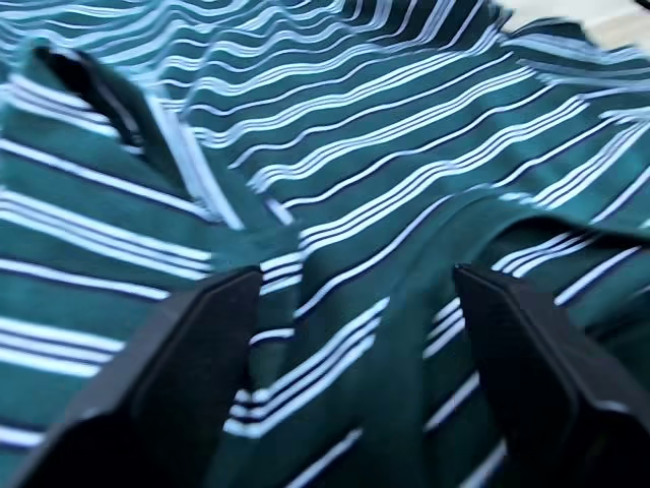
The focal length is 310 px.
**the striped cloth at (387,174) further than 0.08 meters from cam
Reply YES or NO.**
YES.

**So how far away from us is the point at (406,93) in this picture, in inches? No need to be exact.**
Approx. 8 inches.

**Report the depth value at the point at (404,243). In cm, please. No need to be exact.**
Approx. 13 centimeters.

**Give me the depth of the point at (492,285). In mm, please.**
Approx. 75 millimeters.

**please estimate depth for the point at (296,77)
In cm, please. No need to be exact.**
Approx. 20 centimeters.

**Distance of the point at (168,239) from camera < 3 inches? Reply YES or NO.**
NO.

